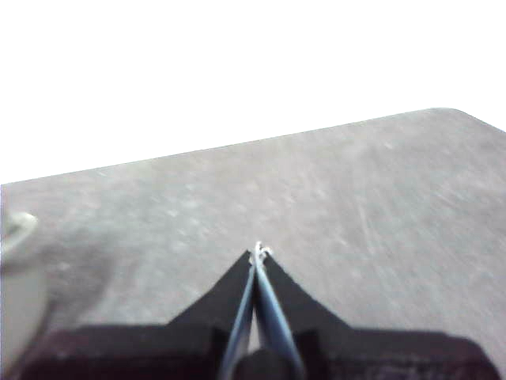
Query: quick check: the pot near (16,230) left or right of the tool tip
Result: left
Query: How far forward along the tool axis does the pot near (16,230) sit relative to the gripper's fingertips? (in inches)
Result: 6.8
